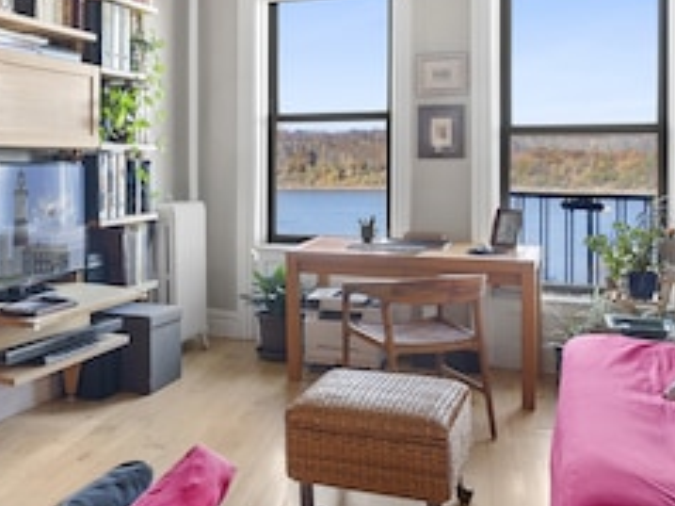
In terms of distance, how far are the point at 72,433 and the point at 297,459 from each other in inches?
50.8

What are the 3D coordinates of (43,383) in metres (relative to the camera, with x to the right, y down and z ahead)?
(-1.51, 0.66, 3.79)

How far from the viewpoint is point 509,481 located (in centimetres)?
315

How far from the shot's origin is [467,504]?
292 cm

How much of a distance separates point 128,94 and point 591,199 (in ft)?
8.79

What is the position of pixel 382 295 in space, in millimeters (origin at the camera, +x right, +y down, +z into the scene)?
(154, 157, 3266)

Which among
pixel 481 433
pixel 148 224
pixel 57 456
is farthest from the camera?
pixel 148 224

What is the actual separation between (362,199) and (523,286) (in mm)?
1372

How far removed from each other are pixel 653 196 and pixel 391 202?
140 centimetres

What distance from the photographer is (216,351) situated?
4.83 m

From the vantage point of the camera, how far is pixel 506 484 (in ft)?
10.2

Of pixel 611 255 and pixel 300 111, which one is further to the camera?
pixel 300 111

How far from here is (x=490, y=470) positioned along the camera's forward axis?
128 inches

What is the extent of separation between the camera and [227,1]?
4921mm

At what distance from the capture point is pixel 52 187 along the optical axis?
3521 mm

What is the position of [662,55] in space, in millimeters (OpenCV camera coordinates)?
(1727, -1115, 4554)

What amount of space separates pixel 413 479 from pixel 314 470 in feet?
1.00

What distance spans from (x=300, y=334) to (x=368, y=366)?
0.41 m

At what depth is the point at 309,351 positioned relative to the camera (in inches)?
185

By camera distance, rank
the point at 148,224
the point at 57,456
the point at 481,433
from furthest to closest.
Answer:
the point at 148,224 > the point at 481,433 > the point at 57,456

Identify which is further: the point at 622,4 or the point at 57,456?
the point at 622,4

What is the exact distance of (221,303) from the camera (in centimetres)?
518

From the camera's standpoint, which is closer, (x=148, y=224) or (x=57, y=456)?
(x=57, y=456)
